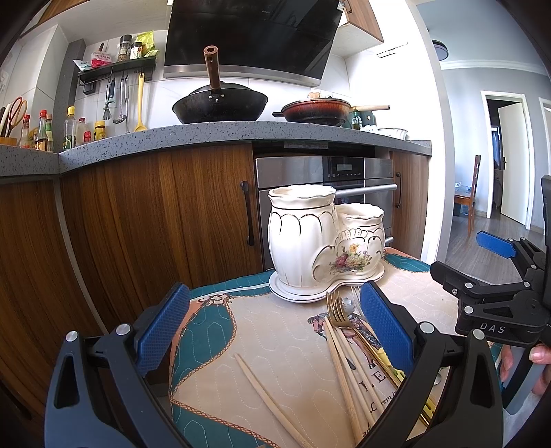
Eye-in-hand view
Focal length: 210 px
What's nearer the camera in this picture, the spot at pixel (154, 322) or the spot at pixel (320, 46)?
The spot at pixel (154, 322)

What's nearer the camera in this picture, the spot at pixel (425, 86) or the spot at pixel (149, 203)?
The spot at pixel (149, 203)

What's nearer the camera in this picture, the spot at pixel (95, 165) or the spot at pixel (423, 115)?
The spot at pixel (95, 165)

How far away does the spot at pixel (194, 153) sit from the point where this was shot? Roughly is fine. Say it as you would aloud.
Forty-one centimetres

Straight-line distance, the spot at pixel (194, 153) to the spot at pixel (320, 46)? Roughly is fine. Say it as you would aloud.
One hundred seven centimetres

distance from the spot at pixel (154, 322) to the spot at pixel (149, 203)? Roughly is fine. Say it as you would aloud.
Thirty-nine centimetres

